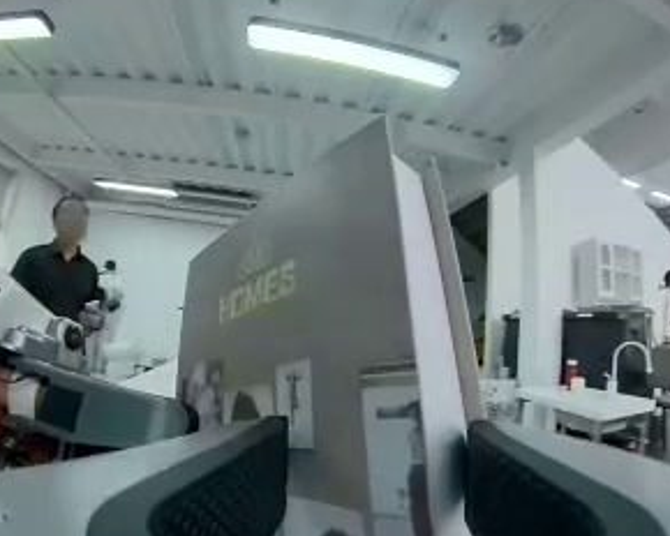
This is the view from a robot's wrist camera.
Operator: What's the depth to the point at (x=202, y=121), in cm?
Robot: 313.0
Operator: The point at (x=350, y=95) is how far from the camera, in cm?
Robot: 255.4
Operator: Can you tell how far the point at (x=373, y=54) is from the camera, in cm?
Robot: 162.9
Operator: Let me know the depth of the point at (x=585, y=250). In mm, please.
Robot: 3283
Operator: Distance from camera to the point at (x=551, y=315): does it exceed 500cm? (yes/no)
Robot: No
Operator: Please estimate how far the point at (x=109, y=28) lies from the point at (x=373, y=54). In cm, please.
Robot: 182.7
